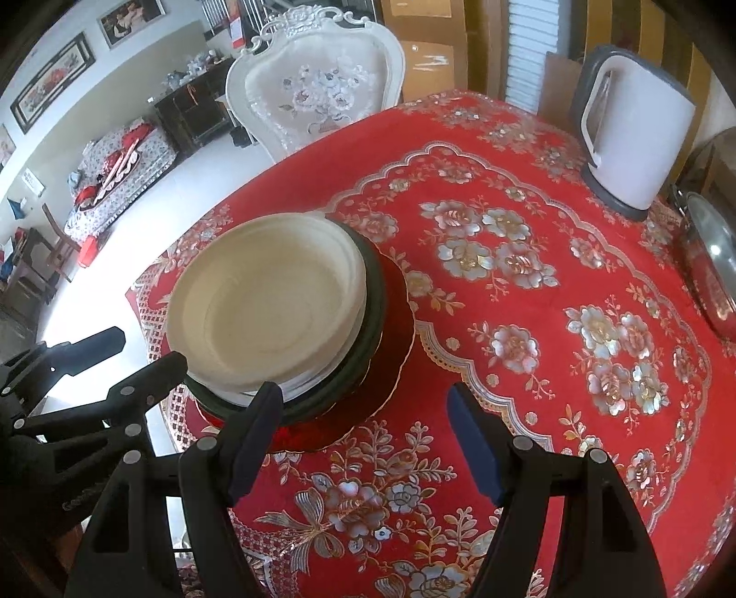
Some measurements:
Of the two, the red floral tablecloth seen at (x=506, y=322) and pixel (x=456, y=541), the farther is the red floral tablecloth seen at (x=506, y=322).
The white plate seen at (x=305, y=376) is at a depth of 15 cm.
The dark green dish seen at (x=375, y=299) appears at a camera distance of 18 cm.
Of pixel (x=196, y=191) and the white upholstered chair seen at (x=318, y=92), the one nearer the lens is the white upholstered chair seen at (x=318, y=92).
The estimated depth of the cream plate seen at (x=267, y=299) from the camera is 21 cm.
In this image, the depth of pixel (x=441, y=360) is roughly 23 cm.
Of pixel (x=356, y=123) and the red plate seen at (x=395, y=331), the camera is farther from pixel (x=356, y=123).
